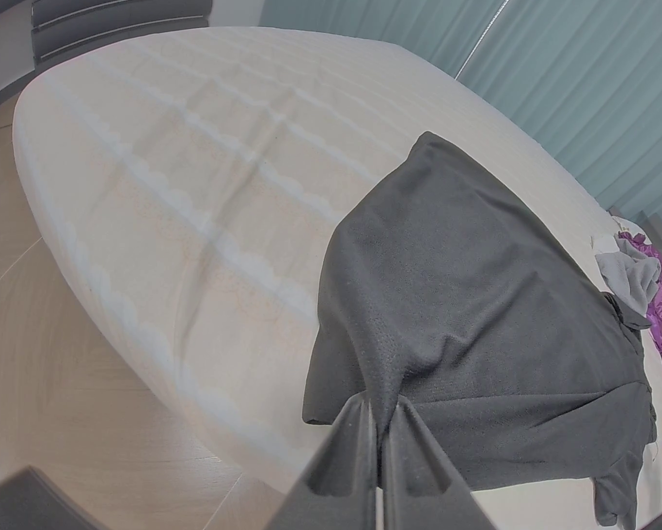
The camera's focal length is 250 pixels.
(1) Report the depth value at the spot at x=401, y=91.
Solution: 461 millimetres
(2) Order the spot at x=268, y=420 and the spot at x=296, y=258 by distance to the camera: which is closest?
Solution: the spot at x=268, y=420
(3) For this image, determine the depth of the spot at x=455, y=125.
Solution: 452 millimetres
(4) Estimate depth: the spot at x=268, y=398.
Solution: 125 millimetres
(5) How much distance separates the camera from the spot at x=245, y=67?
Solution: 324 millimetres
